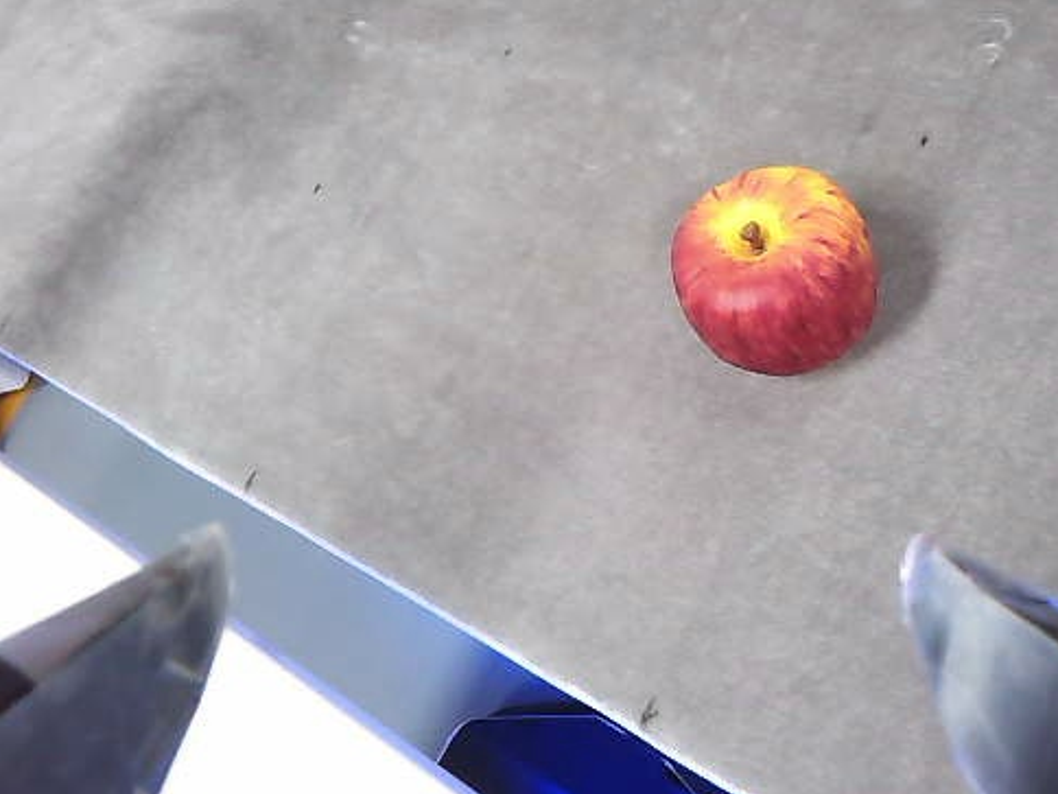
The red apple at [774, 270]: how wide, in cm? 7.1 cm.
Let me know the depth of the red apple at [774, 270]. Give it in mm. 331 mm.
